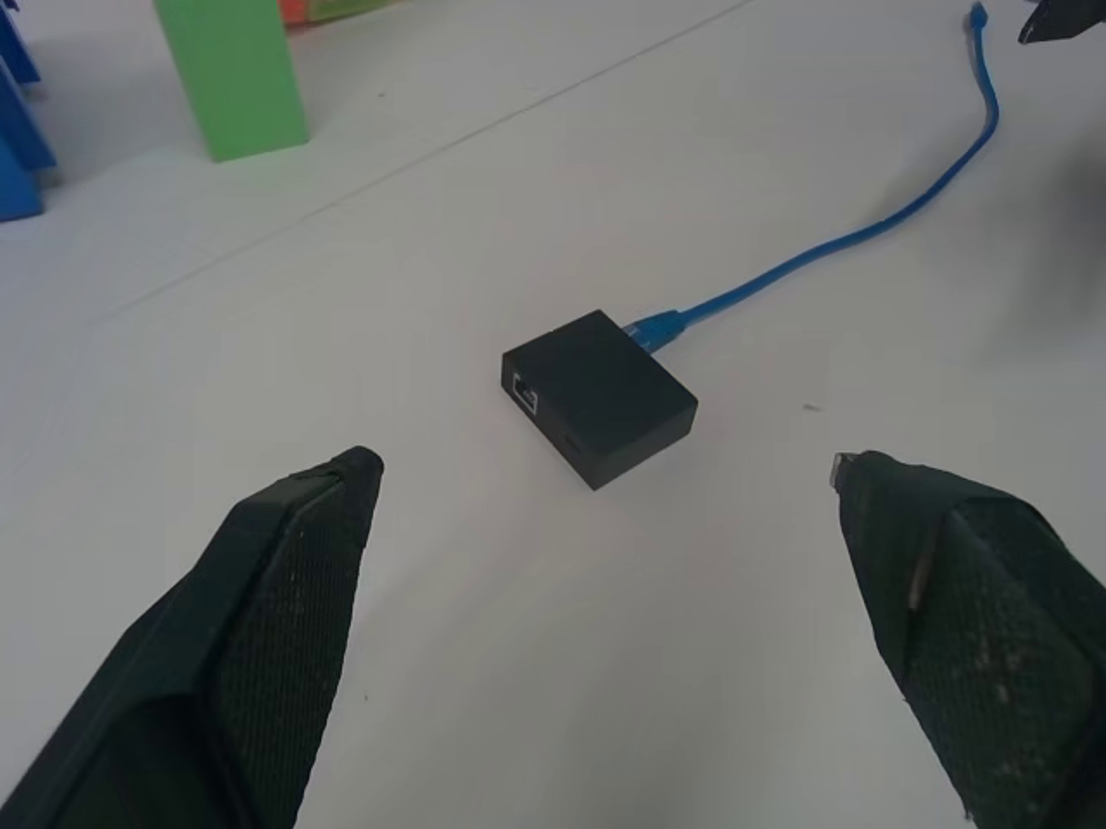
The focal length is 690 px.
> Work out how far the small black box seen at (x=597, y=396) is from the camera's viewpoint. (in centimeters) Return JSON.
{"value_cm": 21.7}
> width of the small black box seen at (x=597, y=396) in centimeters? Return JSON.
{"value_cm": 5.3}
